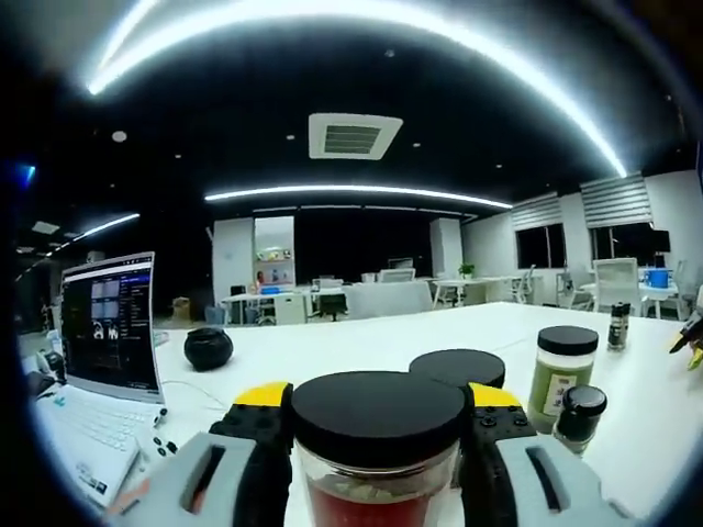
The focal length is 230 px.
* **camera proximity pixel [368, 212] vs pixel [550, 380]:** pixel [550, 380]
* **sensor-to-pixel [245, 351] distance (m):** 0.57
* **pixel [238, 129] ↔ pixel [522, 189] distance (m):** 4.86
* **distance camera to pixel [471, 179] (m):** 3.51
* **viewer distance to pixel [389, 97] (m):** 1.63
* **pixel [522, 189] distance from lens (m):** 3.68
